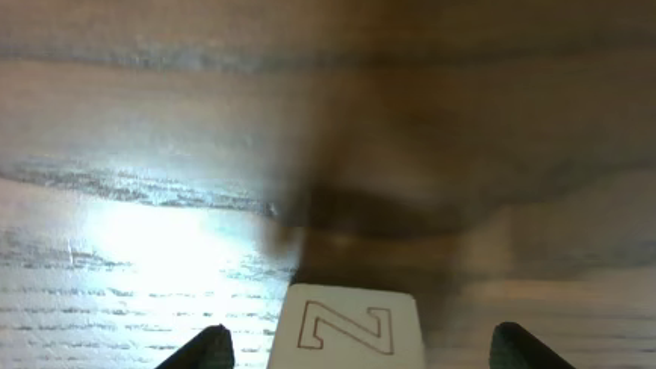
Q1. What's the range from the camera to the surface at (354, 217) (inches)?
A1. Depth: 4 inches.

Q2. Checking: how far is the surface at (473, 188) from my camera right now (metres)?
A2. It's about 0.10 metres away.

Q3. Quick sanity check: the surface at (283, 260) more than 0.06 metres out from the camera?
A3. yep

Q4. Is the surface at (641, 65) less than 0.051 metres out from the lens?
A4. nope

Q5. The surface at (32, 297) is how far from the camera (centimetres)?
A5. The surface at (32, 297) sits about 12 centimetres away.

